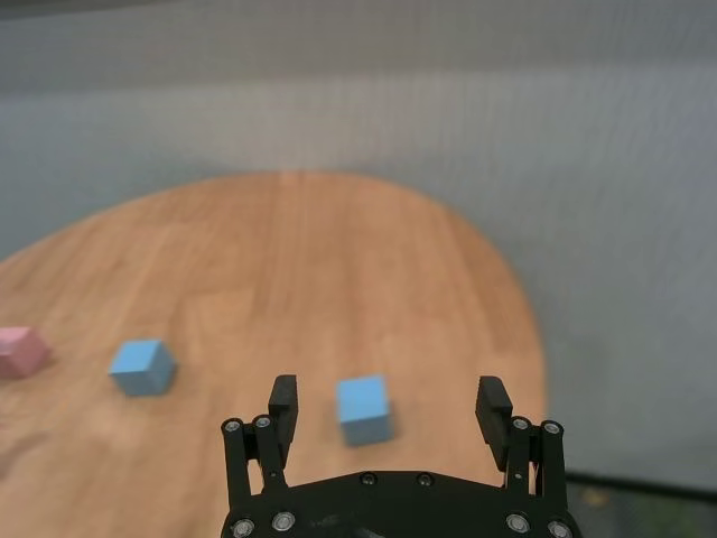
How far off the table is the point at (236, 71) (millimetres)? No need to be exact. Its height is 131 millimetres.
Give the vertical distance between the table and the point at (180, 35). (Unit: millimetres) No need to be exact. It's 177 millimetres up.
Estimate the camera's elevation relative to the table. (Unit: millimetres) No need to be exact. The camera is at 267 millimetres.
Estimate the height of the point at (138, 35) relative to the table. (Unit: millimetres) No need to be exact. It's 181 millimetres up.
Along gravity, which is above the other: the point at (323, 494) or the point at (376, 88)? It's the point at (323, 494).
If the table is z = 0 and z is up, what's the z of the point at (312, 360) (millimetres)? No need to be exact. It's 0 millimetres up.
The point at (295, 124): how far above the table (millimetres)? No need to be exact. It's 62 millimetres up.
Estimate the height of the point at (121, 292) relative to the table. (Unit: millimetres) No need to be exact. It's 0 millimetres up.
